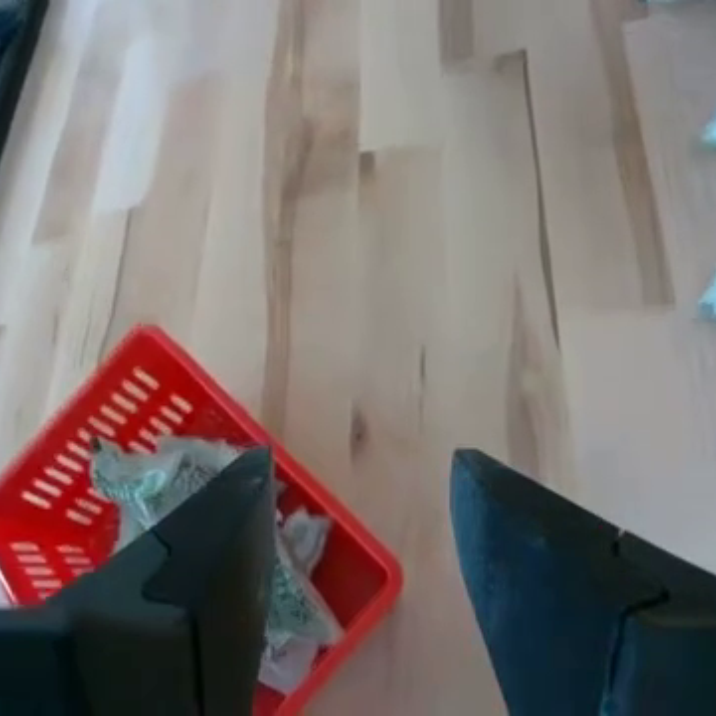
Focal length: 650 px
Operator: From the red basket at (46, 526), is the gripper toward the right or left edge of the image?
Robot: Right
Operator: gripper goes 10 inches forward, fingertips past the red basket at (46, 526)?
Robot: Yes
